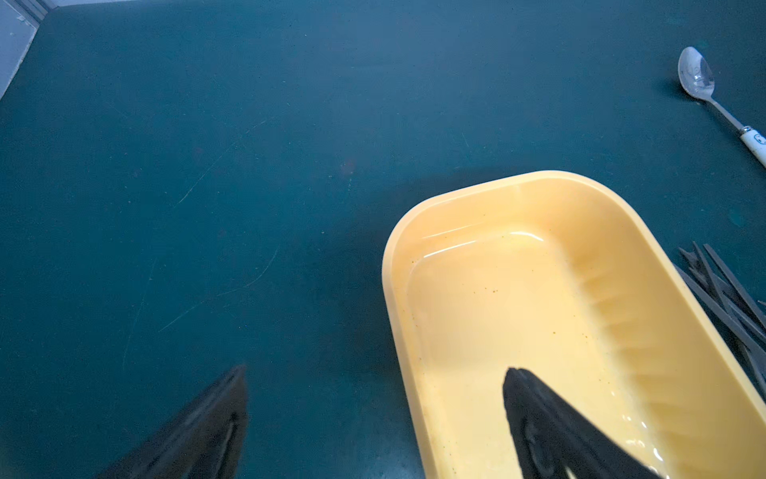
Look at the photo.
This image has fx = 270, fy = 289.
Give the distance from the end effector fingertips to the spoon at pixel <695, 75>. about 42.8 centimetres
left/right distance from the fingertips to the glossy yellow plastic storage box at pixel <530, 276> 12.1 centimetres to the right
Depth to the glossy yellow plastic storage box at pixel <530, 276>, please. about 21.5 centimetres
